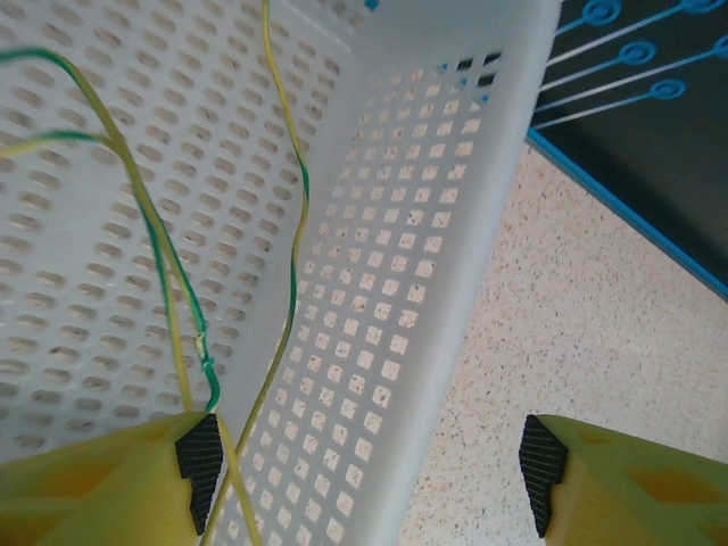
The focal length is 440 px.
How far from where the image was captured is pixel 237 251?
22.3cm

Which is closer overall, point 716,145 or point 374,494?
point 374,494

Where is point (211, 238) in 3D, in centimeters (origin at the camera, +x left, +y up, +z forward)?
(7.5, 1.7, 21.6)

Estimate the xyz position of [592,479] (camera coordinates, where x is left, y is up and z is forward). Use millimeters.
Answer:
(-34, -31, 66)

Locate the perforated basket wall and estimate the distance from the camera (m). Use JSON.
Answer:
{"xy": [399, 286], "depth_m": 0.183}

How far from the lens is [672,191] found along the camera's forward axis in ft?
1.21

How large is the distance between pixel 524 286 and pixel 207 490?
0.29 metres

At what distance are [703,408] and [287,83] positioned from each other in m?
0.56

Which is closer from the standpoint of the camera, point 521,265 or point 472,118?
point 472,118

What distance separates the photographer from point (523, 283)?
0.33 meters

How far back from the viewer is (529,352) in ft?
1.12

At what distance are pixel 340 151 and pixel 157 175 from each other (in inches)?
3.61

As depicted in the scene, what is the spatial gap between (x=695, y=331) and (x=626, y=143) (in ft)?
0.89

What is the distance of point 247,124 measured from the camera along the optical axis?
8.65 inches

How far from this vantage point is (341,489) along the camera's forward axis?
0.559 feet

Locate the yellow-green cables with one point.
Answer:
[303, 206]

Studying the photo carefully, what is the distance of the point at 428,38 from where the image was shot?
210 mm

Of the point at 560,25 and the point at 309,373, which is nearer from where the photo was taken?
the point at 309,373

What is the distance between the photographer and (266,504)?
7.65 inches
